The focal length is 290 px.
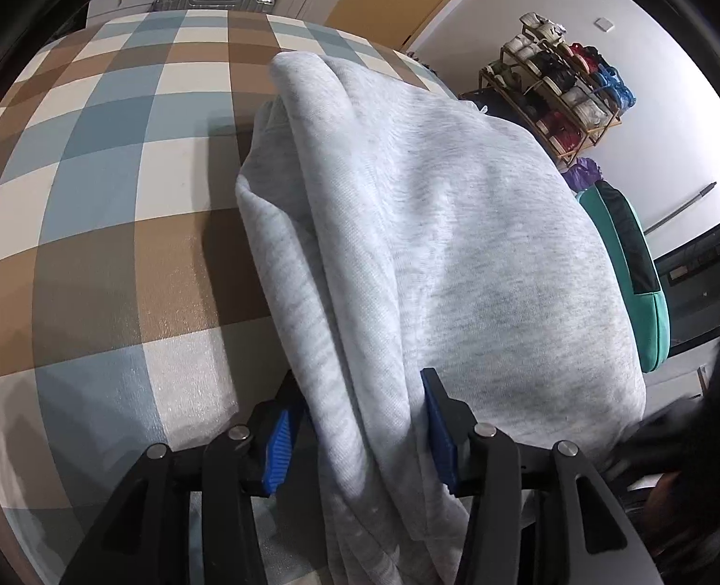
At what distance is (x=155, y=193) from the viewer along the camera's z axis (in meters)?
0.111

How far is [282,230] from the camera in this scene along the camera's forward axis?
92 mm

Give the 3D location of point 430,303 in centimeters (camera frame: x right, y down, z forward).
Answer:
(3.0, 0.5, 12.1)

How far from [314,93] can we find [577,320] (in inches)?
6.36

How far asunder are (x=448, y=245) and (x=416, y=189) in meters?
0.034

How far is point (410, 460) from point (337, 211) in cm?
8.4

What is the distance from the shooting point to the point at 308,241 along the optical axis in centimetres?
9.3

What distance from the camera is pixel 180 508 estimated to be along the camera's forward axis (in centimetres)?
4.7

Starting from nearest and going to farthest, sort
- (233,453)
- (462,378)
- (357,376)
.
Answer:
(233,453)
(357,376)
(462,378)

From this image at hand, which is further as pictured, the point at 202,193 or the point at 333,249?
the point at 202,193

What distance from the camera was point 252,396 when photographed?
106 mm

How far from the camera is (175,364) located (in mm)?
95

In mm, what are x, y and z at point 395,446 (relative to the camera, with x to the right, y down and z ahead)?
(11, 49, 82)

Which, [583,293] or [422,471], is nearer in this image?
[422,471]

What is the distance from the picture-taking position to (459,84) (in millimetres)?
1463

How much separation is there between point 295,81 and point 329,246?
0.077 metres

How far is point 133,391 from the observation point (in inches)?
3.23

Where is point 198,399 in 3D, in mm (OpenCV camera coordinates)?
(-63, 42, 95)

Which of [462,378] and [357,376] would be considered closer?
[357,376]

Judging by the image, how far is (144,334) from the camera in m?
0.092

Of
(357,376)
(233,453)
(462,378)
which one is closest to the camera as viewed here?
(233,453)

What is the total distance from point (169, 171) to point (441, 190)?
0.472ft

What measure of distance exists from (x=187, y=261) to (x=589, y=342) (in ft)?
0.657
